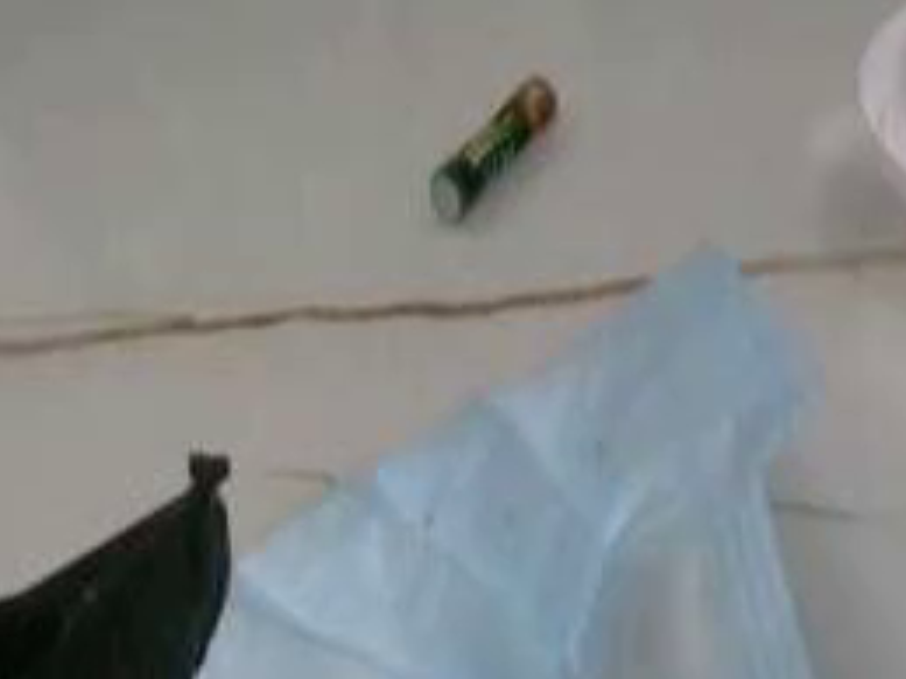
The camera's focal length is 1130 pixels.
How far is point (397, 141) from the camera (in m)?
0.289
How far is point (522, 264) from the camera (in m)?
0.241
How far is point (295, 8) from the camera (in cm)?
36.5
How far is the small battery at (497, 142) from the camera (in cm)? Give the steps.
Real span ≈ 4.1 cm
Edge pixels: (434, 211), (551, 85)
Span in pixels = √((551 − 434)² + (211 − 85)²) = 172 px
Depth = focal length × real span ÷ span in pixels = 1130 × 4.1 ÷ 172 = 26.9 cm
